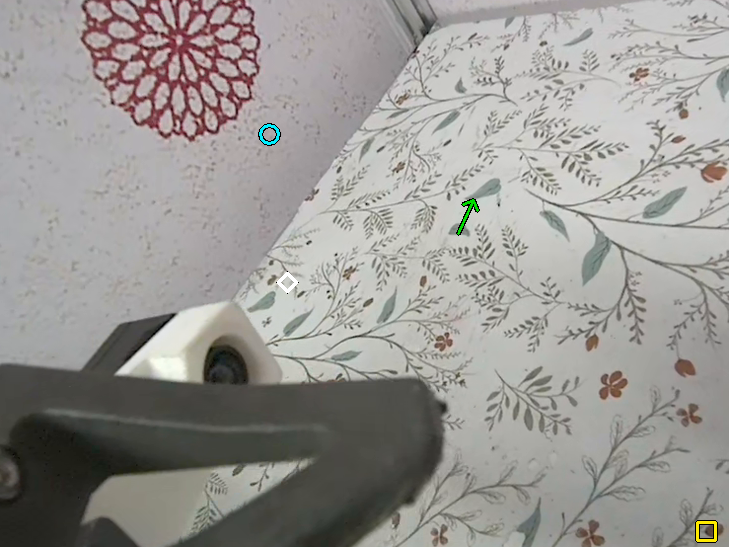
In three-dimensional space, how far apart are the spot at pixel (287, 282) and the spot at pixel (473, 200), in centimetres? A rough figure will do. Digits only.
19
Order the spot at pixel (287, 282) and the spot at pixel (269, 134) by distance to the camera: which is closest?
spot at pixel (287, 282)
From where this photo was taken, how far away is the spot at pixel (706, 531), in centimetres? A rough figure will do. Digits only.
28
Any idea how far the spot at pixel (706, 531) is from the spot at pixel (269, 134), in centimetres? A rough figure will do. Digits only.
58
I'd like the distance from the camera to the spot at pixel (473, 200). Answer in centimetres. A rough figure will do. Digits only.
52
